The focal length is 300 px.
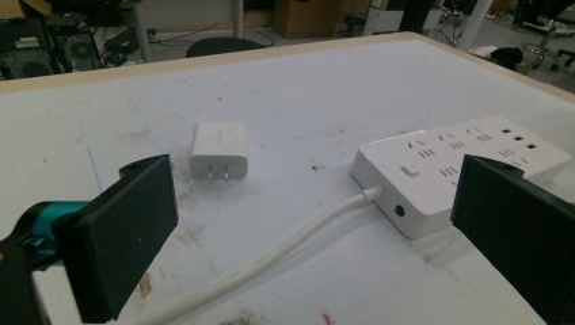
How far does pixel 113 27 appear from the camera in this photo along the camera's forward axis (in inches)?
89.31

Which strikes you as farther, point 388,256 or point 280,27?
point 280,27

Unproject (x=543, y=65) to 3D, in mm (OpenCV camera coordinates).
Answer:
(2422, -921, 2772)

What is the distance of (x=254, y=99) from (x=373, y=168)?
184 millimetres

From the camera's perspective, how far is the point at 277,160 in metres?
0.280

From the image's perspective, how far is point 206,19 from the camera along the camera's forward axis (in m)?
1.745

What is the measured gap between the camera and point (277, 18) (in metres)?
2.587

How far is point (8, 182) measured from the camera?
0.222 metres

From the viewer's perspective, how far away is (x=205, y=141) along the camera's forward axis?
245mm

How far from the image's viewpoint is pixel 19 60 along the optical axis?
1095mm

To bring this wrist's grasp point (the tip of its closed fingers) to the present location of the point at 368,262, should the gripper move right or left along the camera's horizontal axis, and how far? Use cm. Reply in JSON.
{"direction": "right", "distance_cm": 4.7}

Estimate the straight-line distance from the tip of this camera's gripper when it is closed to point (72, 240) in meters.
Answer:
0.077

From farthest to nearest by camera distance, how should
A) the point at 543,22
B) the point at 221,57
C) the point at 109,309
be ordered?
the point at 543,22, the point at 221,57, the point at 109,309

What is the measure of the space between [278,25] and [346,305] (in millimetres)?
2738

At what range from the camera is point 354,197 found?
0.763 feet

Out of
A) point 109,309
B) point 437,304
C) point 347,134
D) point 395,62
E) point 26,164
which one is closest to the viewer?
point 109,309

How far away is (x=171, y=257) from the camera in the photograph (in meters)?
0.192

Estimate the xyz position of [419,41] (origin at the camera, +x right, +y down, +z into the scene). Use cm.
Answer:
(29.3, -27.0, 65.1)

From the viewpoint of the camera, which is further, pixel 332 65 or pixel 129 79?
pixel 332 65

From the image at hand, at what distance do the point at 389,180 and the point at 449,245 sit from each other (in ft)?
0.223

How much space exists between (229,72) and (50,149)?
234 mm

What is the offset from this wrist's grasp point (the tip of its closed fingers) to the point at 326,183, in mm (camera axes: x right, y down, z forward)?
(25, 11, 150)

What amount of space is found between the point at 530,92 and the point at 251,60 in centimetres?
47.2

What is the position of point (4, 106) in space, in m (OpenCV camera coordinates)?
(-0.285, -0.057, 0.295)

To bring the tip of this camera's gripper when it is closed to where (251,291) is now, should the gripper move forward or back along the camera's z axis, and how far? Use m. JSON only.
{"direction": "forward", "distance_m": 0.068}

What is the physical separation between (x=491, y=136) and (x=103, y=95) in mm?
425
